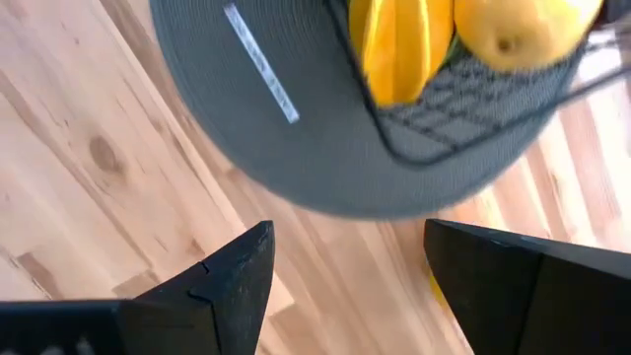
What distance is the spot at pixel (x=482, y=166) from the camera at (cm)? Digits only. 30.8
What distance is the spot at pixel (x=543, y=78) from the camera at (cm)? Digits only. 29.5
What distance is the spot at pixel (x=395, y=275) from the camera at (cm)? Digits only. 32.6
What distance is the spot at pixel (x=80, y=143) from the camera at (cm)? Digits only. 25.2
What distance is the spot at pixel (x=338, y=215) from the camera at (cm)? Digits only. 30.0
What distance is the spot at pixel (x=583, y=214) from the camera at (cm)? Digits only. 34.2
